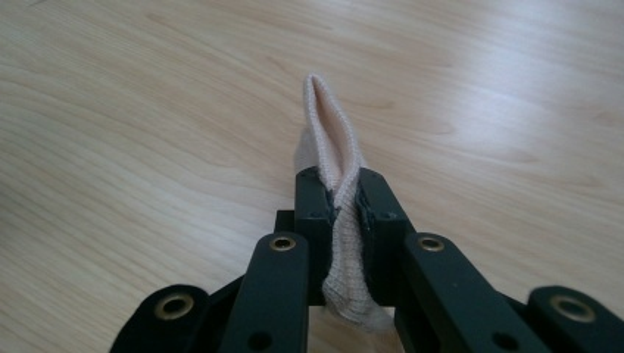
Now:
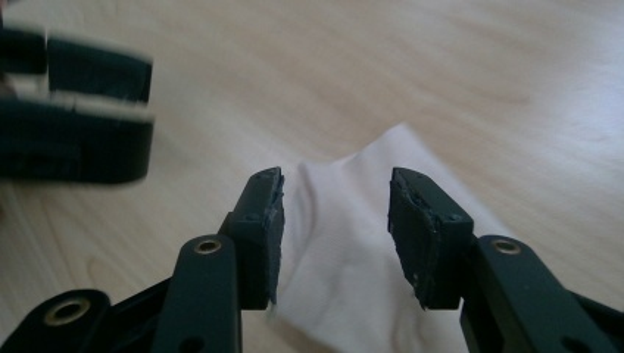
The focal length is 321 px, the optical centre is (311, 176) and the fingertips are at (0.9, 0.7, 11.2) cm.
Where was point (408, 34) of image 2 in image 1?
[283, 54]
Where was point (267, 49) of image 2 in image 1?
[145, 82]
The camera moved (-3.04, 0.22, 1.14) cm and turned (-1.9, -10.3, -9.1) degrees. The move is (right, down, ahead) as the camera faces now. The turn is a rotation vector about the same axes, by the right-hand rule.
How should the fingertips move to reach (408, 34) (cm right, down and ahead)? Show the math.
Match in image 1: (283, 54)
Lens distortion: small
Corrected for the turn = (283, 54) rotated by (1.9, 10.3, 9.1) degrees = (362, 43)
Disparity in x = 362 − 408 = -46 px
Pixels from centre = 362 − 311 = 51 px
Depth = (focal length × move right − pixels from centre × move ahead) / disparity = (321 × (-3.04) − 51 × 1.14) / (-46) = (-975.84 − 58.14) / (-46) = -1033.98 / (-46) = 22.5 cm
Right of the camera = (x − centre x) × depth / focal length = (408 − 311) × 22.5 / 321 = 6.8 cm
Down from the camera = (y − centre y) × depth / focal length = (34 − 176) × 22.5 / 321 = -10.0 cm
From the fingertips = (right, down, depth) − fingertips = (6.8, -10.0, 22.5) − (0.9, 0.7, 11.2) = (5.9, -10.7, 11.3) cm
Is that point where the fingertips would close? no
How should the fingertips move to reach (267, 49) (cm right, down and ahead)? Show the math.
Match in image 1: (145, 82)
Lens distortion: small
Corrected for the turn = (145, 82) rotated by (1.9, 10.3, 9.1) degrees = (227, 58)
Disparity in x = 227 − 267 = -40 px
Pixels from centre = 227 − 311 = -84 px
Depth = (focal length × move right − pixels from centre × move ahead) / disparity = (321 × (-3.04) − (-84) × 1.14) / (-40) = (-975.84 − (-95.76)) / (-40) = -880.08 / (-40) = 22.0 cm
Right of the camera = (x − centre x) × depth / focal length = (267 − 311) × 22.0 / 321 = -3.0 cm
Down from the camera = (y − centre y) × depth / focal length = (49 − 176) × 22.0 / 321 = -8.7 cm
From the fingertips = (right, down, depth) − fingertips = (-3.0, -8.7, 22.0) − (0.9, 0.7, 11.2) = (-3.9, -9.4, 10.8) cm
Is that point where the fingertips would close? no
